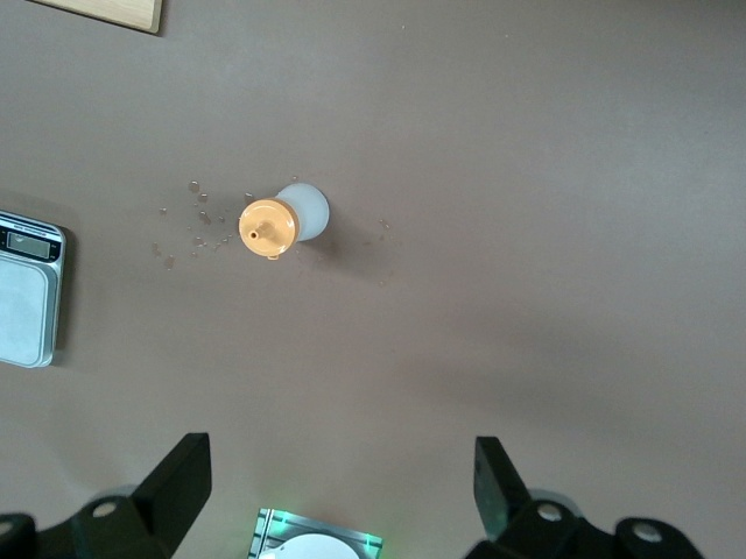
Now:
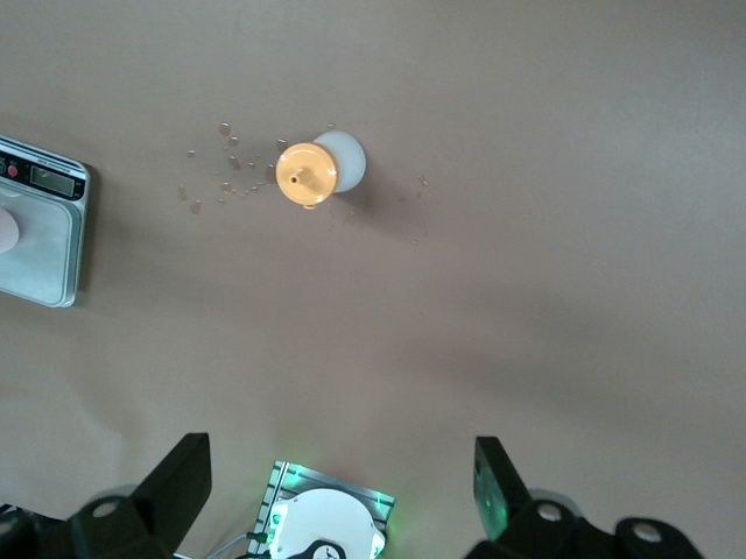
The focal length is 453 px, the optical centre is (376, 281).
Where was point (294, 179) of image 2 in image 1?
[253, 235]
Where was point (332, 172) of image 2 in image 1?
[291, 225]
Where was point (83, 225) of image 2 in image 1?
[59, 285]
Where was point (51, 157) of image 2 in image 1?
[27, 223]
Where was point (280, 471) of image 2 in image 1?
[265, 518]
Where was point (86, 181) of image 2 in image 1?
[62, 243]
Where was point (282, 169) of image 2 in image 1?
[244, 224]
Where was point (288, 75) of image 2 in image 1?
[251, 134]
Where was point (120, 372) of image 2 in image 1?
[100, 428]
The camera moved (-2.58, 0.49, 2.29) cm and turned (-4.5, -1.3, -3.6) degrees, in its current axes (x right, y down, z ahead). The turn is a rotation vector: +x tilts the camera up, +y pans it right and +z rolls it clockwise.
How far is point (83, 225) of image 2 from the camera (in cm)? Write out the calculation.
In image 1: (59, 285)
Lens distortion: small
Corrected for the turn = (59, 285) rotated by (4.5, 1.3, 3.6) degrees = (74, 230)
Disparity in x = 74 - 83 = -9 px, too small to triangulate
Depth by eye ~ 57.5 cm
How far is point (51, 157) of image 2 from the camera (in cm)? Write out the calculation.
In image 1: (27, 223)
Lens distortion: small
Corrected for the turn = (27, 223) rotated by (4.5, 1.3, 3.6) degrees = (43, 166)
Disparity in y = 166 - 157 = 9 px, too small to triangulate
Depth by eye ~ 55.0 cm
